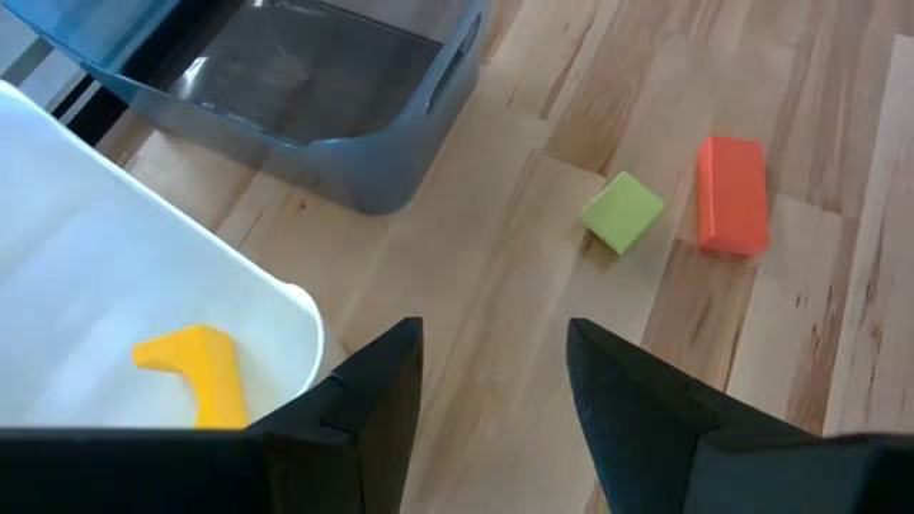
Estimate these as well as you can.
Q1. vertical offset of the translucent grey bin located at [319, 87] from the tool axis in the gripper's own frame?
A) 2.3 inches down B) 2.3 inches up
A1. B

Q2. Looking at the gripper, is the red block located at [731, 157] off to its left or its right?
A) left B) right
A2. B

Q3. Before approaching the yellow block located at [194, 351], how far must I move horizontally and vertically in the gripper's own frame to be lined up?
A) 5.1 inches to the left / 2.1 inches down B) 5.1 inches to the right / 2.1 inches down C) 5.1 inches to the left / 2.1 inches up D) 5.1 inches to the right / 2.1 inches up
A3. A

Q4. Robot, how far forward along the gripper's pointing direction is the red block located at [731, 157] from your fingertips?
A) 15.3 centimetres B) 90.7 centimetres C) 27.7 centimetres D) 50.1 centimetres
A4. A

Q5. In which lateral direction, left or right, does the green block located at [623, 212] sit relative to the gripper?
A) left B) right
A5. B

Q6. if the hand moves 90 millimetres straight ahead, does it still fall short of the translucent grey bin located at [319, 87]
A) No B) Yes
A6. B

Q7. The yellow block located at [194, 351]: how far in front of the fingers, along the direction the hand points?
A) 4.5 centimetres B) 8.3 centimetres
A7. B

